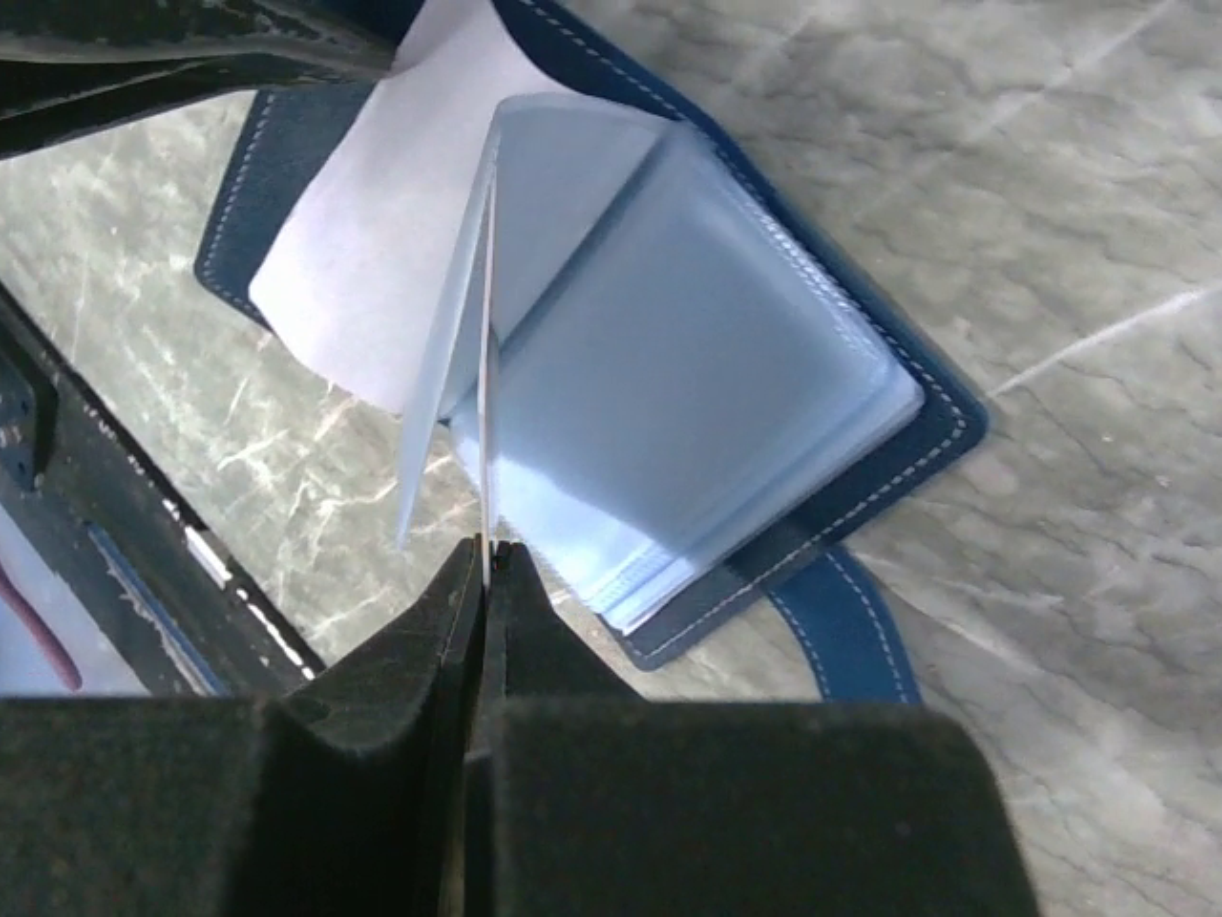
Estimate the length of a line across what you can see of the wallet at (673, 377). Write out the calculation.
True span ≈ 9.9 cm
Edge pixels: (515, 530), (822, 234)
Apparent span = sqrt((822 - 515)^2 + (530 - 234)^2) = 426 px
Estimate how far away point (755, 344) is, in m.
0.163
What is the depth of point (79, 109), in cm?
13.7
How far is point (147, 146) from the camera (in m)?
0.283
